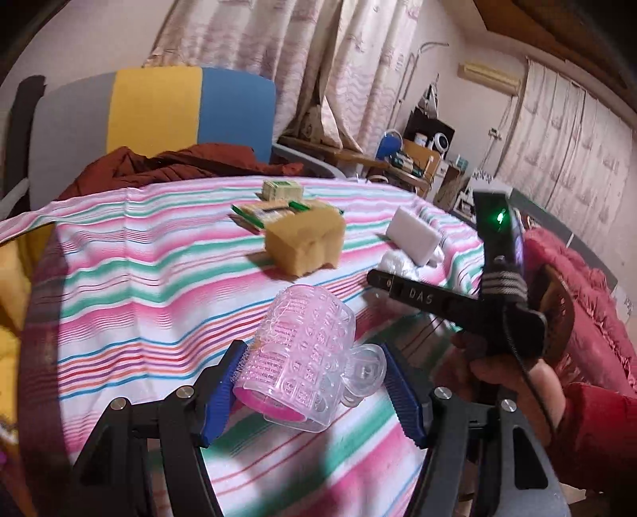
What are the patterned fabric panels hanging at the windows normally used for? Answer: Blocking light and giving privacy
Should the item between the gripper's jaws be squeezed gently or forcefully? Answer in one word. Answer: Gently
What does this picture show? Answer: A black two-jawed gripper is positioned around a clear pink plastic cup lying on a striped cloth, with a sponge-like block and other small items nearby in a furnished room.
Tell me the distance from the camera to the pink plastic cup located at (302, 358). Report lengths in centimeters. Just the number. Answer: 9.4
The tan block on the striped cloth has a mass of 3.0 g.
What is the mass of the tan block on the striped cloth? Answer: The tan block has a mass of 3.0 g.
The surface at (465, 366) — depth, in centimeters? Just the number. Answer: 15.8
Determine whether the surface at (321, 482) is positioned at a distance of less than 4 cm from the camera. True or false? Answer: false
